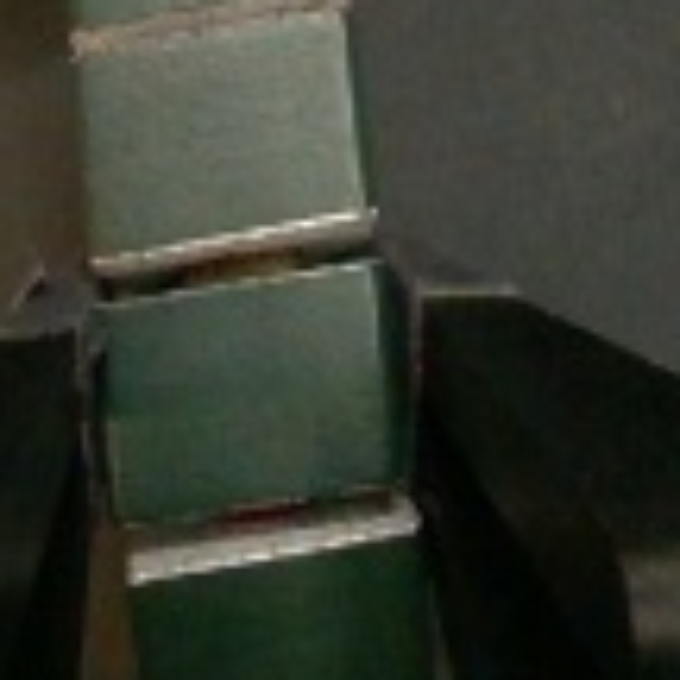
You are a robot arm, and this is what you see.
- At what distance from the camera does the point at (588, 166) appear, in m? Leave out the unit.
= 0.17
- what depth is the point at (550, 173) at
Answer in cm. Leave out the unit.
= 17
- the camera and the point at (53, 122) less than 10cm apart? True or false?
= False.
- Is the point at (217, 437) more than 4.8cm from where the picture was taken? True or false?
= True.
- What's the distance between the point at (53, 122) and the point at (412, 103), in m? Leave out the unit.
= 0.06
